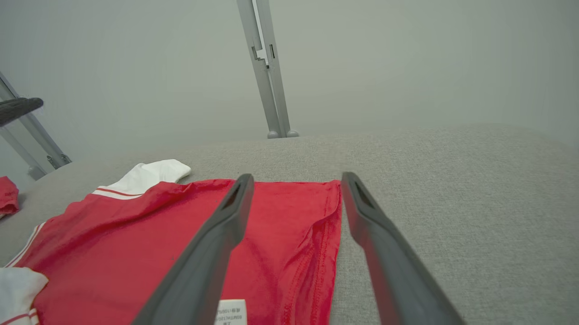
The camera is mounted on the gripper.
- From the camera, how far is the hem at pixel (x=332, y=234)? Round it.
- 23 centimeters
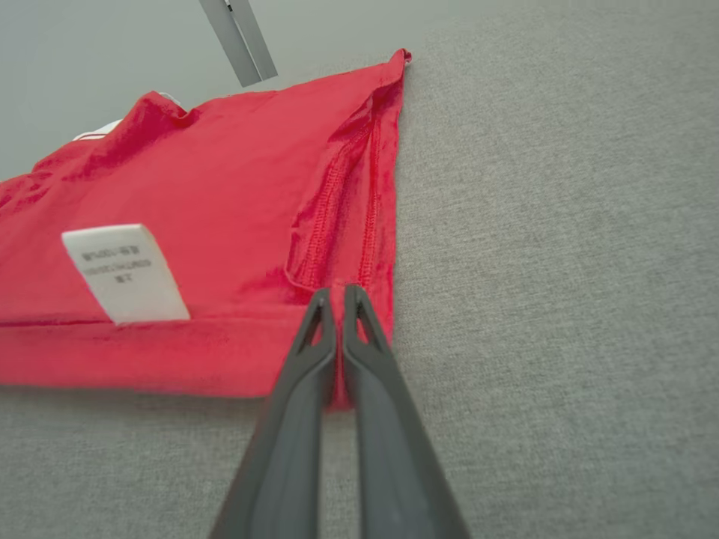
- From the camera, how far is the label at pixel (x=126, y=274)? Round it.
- 15 centimeters
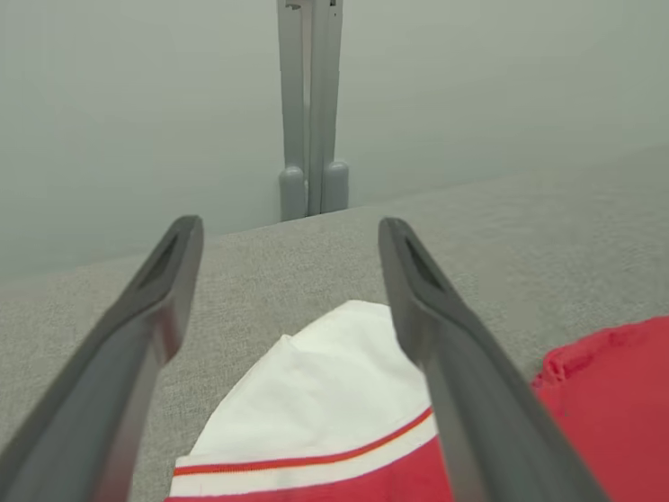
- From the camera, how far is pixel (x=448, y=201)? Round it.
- 40 centimeters
